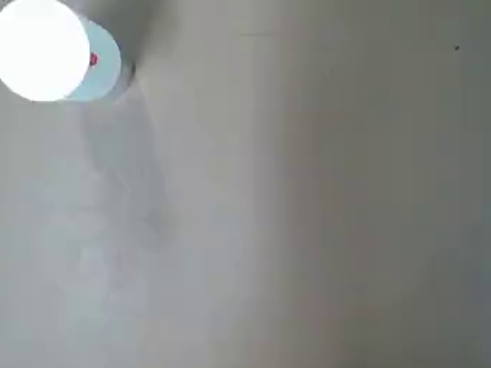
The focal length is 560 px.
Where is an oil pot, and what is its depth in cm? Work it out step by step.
Position in the image: (42, 46)
Edge pixels: (31, 100), (80, 15)
Apparent size = √((80 - 31)² + (100 - 15)²) = 98 px
True size ≈ 5.8 cm
Distance from the camera = focal length × true size / apparent size = 560 × 5.8 / 98 = 33.1 cm
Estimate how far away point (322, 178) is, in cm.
53.0
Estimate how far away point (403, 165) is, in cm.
52.9
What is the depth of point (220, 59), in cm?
49.9
